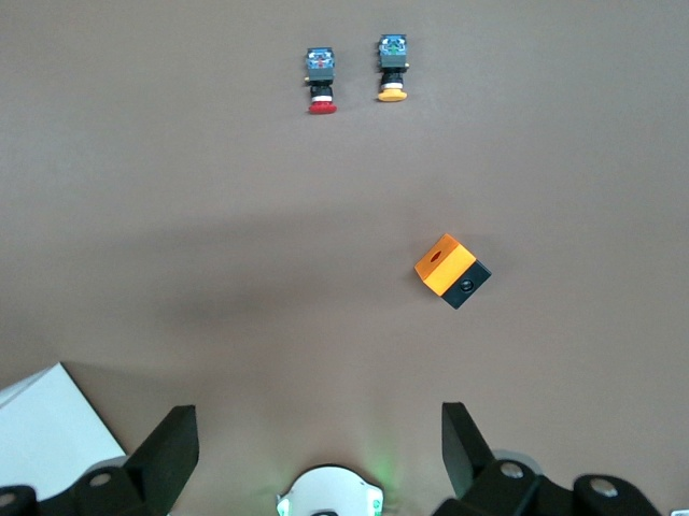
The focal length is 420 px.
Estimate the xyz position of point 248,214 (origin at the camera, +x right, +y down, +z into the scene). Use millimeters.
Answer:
(-146, -67, 614)

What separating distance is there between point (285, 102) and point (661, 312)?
2.212 ft

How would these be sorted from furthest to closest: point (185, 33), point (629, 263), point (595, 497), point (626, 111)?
point (629, 263)
point (626, 111)
point (185, 33)
point (595, 497)

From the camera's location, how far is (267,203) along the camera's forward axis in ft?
2.00

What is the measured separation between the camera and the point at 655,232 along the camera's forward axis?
634 millimetres

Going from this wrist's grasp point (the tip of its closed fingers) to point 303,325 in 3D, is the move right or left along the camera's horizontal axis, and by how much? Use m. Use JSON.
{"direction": "left", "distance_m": 0.059}

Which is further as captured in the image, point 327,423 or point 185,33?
point 327,423

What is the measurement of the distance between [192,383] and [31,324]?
10.45 inches

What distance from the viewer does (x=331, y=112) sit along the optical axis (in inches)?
22.64

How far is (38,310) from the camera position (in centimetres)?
64.6

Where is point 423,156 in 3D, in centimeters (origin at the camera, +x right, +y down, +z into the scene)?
(11.0, -14.8, 59.8)

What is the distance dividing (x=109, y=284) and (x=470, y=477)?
658 mm

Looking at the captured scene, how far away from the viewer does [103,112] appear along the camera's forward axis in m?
0.57

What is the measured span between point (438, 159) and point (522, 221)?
161 millimetres

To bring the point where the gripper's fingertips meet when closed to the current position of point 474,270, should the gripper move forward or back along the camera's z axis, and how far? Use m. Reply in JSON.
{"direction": "forward", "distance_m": 0.404}

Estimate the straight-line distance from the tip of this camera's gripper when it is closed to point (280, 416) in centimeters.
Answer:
59.1

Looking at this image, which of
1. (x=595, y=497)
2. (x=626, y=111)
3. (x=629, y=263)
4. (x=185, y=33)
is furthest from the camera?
(x=629, y=263)

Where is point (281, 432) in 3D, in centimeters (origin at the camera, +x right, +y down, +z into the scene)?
(-11.3, 29.9, 71.6)

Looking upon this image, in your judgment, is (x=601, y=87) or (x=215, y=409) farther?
(x=215, y=409)

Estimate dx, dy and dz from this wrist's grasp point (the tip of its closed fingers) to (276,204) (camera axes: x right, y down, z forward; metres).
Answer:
(-0.093, -0.140, 0.448)

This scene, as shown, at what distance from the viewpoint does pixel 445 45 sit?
0.56 meters

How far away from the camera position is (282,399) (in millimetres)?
698

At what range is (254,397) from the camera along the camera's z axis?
696 millimetres

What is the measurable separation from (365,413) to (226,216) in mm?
399

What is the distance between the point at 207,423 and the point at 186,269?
274mm

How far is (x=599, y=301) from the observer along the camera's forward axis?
66.2cm

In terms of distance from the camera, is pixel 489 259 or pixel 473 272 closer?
pixel 473 272
